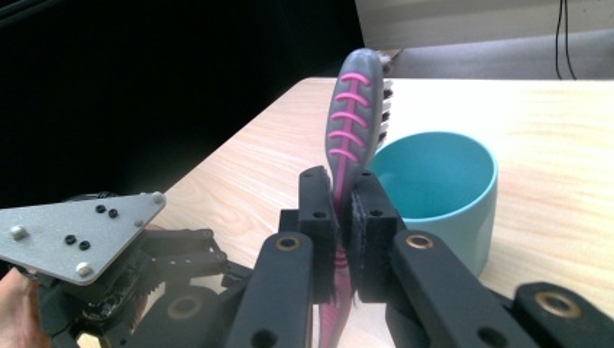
> I want the one farther from the camera, the teal cup @ (433,189) or the surface at (500,16).
The surface at (500,16) is farther.
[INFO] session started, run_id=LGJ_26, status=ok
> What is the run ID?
LGJ_26
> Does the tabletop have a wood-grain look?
Yes, it does.
> Is the toothbrush @ (354,122) more than 20 cm from where the picture was taken?
No
> Which sits closer to the camera, the surface at (187,110) or the surface at (543,183), in this frame?
the surface at (543,183)
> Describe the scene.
A black gripper holds a grey and pink toothbrush upright over a light wood-grain table. A teal cup stands just behind it, and another mechanical part with a silver plate is visible at the left.
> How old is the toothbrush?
Can't tell from the photo.
